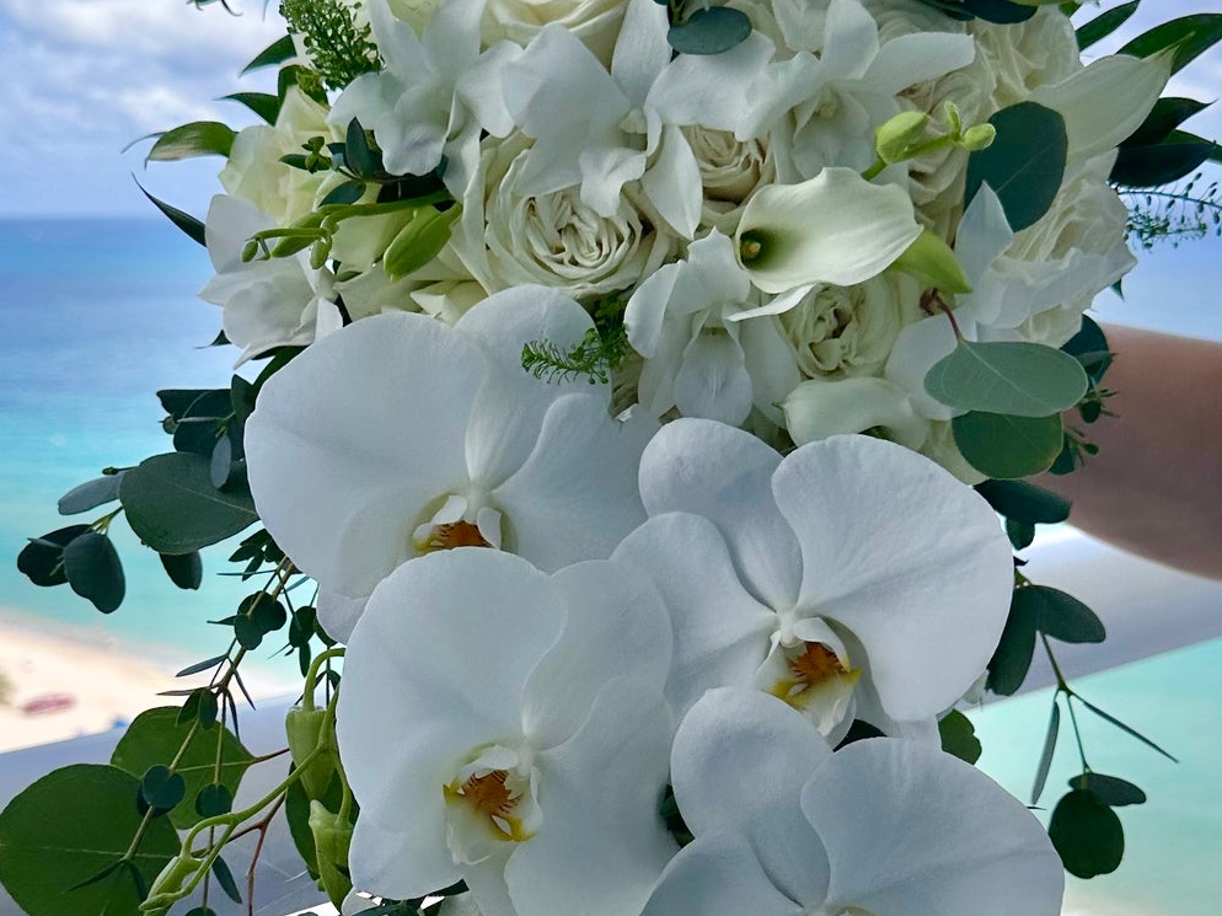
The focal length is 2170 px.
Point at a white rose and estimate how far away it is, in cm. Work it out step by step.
Position in the image: (551, 234)
Opposite edges: (465, 209), (662, 262)
Span in pixels = √((662 - 465)² + (262 - 209)²) = 204 px
Actual span ≈ 5.6 cm
Depth = focal length · actual span / span in pixels = 2170 · 5.6 / 204 = 59.6 cm
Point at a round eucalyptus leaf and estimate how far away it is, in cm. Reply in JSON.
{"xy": [84, 855], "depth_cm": 69.5}
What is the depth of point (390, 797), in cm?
52.8
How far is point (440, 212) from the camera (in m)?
0.62
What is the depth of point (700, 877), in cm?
52.1
